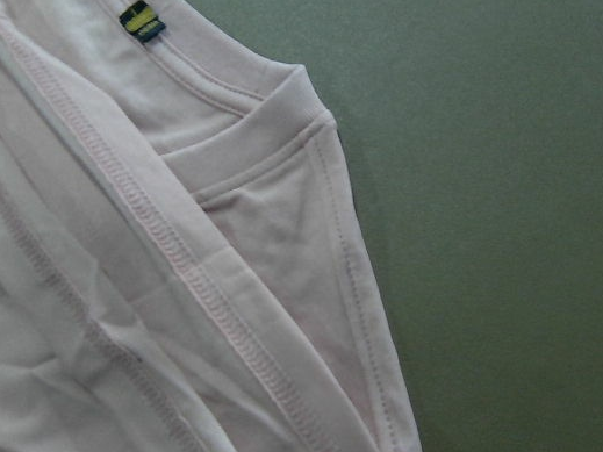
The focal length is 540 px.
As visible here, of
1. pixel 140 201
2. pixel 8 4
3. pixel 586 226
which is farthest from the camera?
pixel 8 4

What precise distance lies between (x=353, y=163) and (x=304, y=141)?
1.8 cm

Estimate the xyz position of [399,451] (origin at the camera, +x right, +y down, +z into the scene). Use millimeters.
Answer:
(29, 67, 159)

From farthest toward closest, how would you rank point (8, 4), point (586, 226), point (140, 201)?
point (8, 4)
point (140, 201)
point (586, 226)

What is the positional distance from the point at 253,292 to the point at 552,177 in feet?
0.339

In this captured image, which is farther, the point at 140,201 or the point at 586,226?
the point at 140,201

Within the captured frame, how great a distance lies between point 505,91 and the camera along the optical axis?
0.584 ft

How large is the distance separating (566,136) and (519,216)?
31 mm

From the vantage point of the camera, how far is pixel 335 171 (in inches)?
7.12

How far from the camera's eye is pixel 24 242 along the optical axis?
0.187 meters

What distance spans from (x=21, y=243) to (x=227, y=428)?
3.73 inches

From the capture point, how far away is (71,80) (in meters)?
0.196

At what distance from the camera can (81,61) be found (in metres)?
0.204

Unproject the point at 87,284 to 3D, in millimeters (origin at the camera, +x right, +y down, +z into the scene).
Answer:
(-72, 20, 184)

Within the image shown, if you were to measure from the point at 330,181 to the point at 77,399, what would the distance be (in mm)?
110

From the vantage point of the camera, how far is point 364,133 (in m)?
0.183

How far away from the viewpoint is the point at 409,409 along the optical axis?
16.2cm

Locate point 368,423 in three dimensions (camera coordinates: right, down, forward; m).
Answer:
(0.021, 0.060, 0.163)

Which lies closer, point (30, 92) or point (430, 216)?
point (430, 216)

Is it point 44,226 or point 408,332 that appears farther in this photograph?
point 44,226

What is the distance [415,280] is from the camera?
171 mm

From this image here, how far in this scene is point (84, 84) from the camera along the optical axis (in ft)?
0.648

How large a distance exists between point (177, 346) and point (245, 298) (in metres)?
0.027
